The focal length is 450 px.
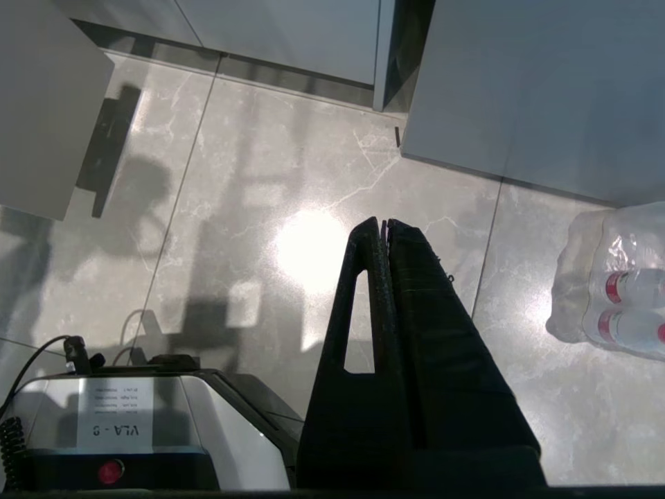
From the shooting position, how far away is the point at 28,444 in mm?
597

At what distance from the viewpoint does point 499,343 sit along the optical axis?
2.574 ft

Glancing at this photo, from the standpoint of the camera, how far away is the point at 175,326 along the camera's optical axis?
2.754 feet

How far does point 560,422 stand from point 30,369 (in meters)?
0.98

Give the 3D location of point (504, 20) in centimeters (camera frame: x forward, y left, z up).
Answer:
(41.9, -16.5, 22.0)

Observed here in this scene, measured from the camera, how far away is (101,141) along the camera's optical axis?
0.88 metres

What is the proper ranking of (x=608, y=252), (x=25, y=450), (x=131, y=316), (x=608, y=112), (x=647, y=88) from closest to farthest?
(x=647, y=88) → (x=608, y=112) → (x=25, y=450) → (x=608, y=252) → (x=131, y=316)

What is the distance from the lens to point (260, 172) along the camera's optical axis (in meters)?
0.85

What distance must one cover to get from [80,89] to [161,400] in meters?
0.49

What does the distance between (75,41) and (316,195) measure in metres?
0.44

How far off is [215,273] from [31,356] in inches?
15.09

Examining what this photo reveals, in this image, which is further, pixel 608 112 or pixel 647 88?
pixel 608 112

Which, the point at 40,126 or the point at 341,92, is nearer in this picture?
the point at 40,126

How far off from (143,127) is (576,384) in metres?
0.94

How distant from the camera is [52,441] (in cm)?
59.3

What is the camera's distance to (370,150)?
84.3 centimetres

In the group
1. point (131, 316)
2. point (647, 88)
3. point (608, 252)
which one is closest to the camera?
point (647, 88)

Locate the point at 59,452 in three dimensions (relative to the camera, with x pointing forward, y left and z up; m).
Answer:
(0.592, 0.361, -0.268)

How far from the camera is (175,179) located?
86.6 cm

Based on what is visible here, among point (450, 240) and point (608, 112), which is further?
point (450, 240)

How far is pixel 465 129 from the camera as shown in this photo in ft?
2.17

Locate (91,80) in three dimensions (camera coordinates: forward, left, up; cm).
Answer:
(71.7, 38.5, 26.9)

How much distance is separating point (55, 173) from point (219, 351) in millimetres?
399
